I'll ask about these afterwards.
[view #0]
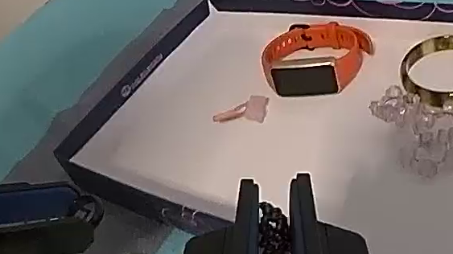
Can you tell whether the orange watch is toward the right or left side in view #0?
Right
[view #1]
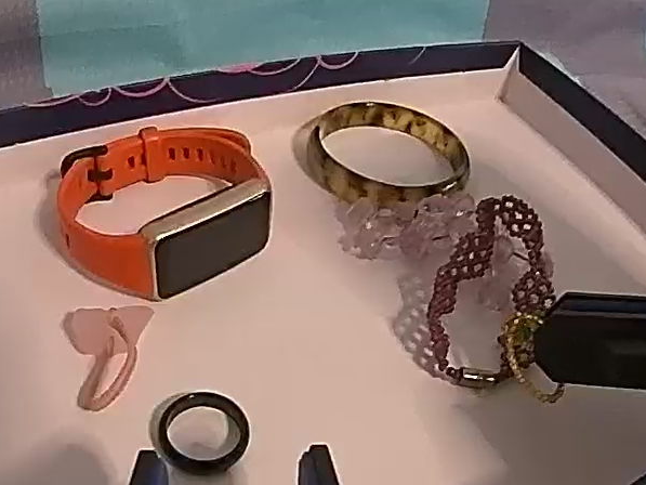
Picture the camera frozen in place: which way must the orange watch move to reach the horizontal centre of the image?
Right
